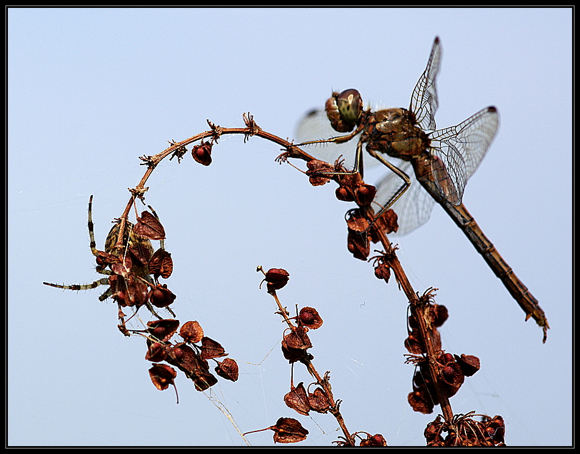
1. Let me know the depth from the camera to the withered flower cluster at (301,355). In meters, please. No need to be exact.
0.09 m
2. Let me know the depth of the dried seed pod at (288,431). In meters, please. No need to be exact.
0.09 m
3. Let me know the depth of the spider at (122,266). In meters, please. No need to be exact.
0.08 m
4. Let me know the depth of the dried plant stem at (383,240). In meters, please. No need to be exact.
0.10 m
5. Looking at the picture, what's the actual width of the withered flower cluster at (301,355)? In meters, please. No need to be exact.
0.01 m
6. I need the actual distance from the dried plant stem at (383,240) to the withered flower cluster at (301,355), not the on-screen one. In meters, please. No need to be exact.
0.02 m
